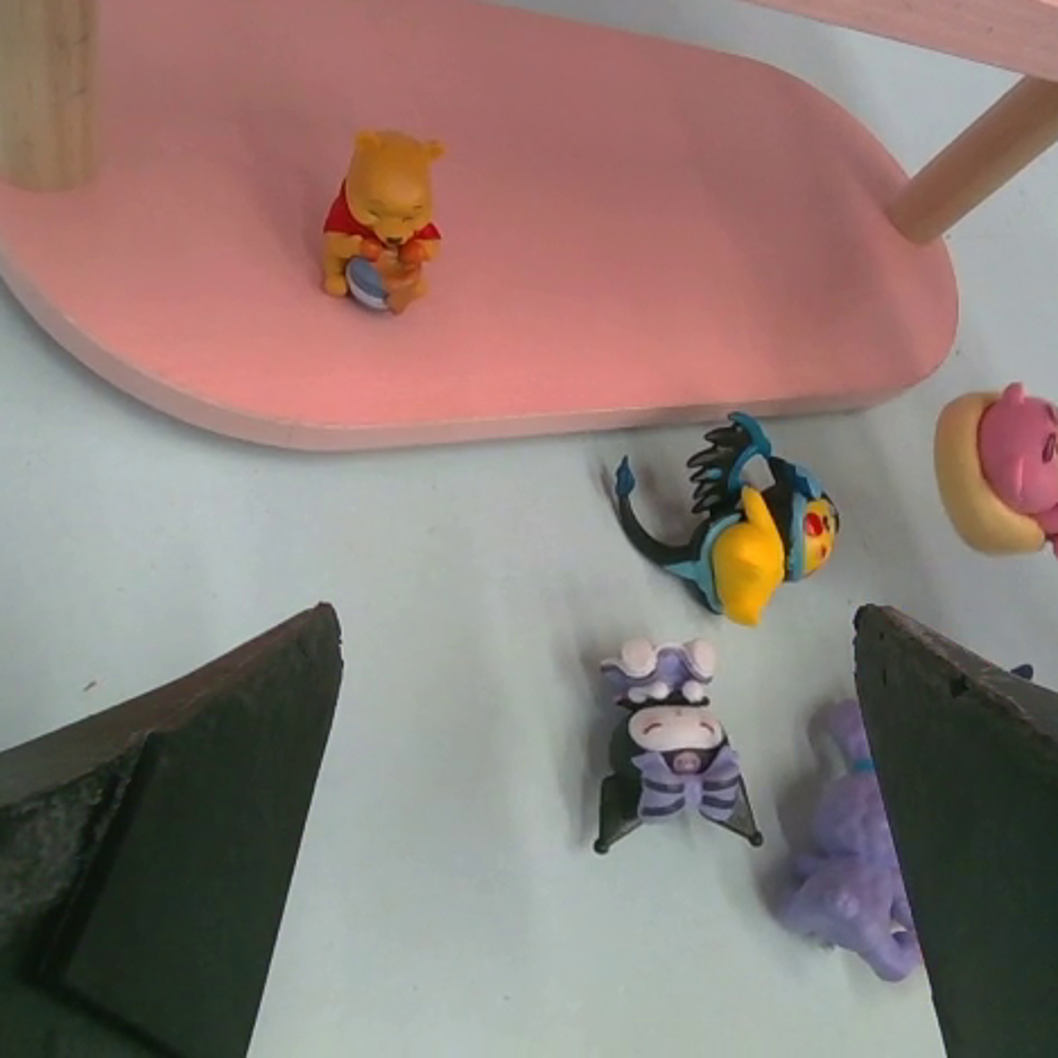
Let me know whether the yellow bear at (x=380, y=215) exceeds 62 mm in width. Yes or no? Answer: No
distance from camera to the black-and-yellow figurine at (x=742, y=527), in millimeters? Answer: About 296 mm
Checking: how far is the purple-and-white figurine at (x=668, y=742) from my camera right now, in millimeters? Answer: About 255 mm
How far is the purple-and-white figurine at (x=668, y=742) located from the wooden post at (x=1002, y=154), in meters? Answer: About 0.291 m
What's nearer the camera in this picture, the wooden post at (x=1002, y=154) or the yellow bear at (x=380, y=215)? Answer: The yellow bear
